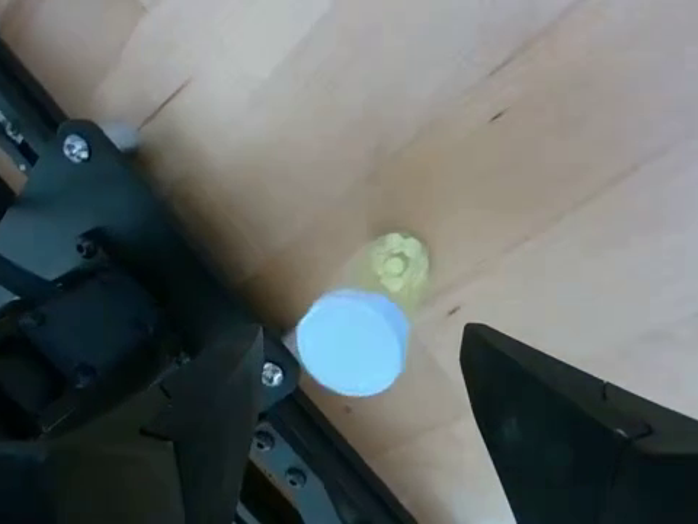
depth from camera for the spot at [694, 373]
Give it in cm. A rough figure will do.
15 centimetres

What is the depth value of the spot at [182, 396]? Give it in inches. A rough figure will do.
3 inches

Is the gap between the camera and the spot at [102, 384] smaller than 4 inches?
no

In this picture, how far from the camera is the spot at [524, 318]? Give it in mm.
163 millimetres

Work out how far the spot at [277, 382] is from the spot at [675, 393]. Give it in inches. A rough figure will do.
5 inches

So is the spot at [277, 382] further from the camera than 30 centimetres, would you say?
no

